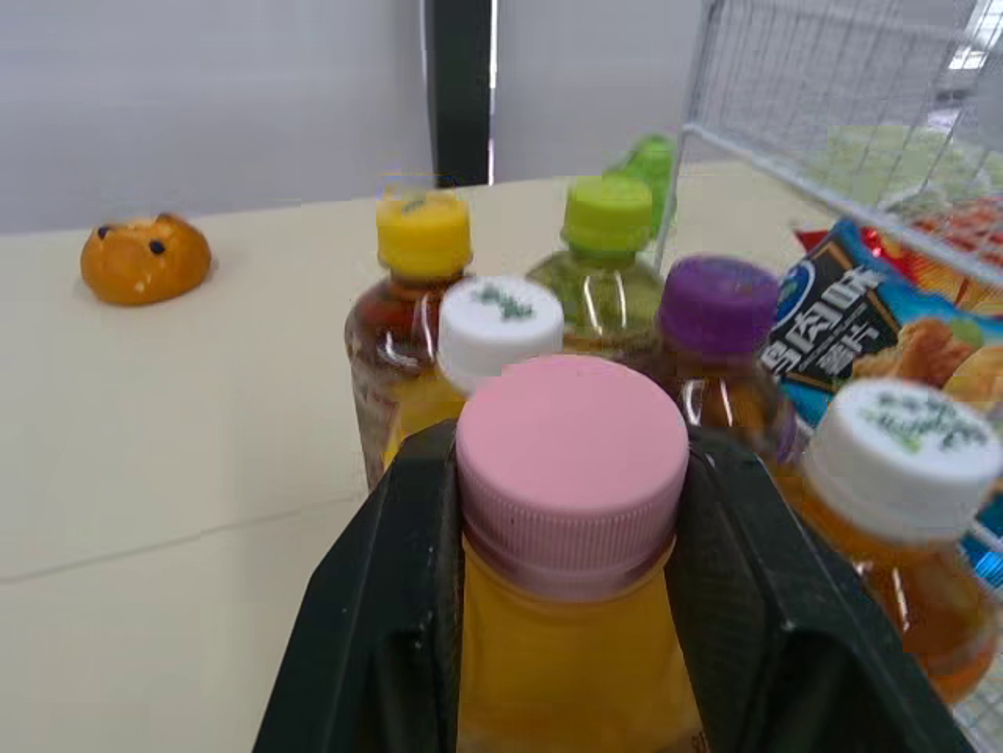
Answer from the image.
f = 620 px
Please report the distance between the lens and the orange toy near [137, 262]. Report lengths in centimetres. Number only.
42.6

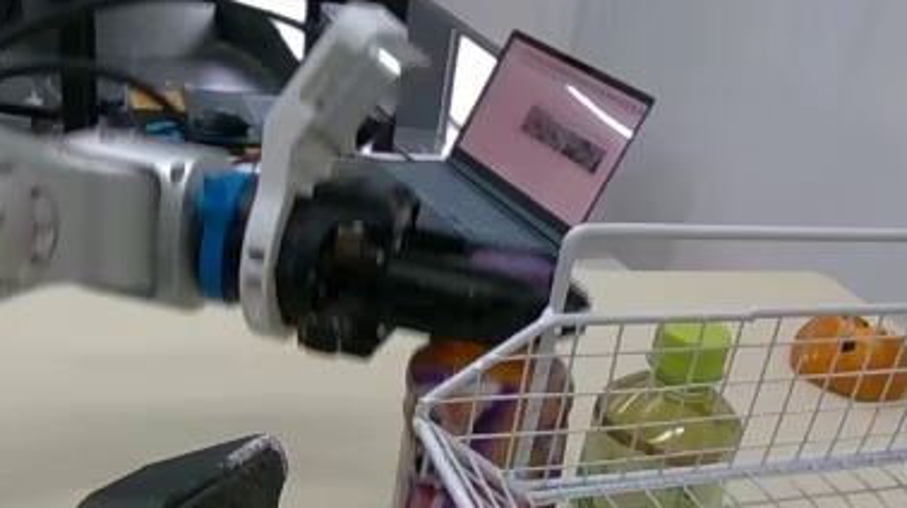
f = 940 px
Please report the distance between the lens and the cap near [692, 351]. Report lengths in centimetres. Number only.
33.5

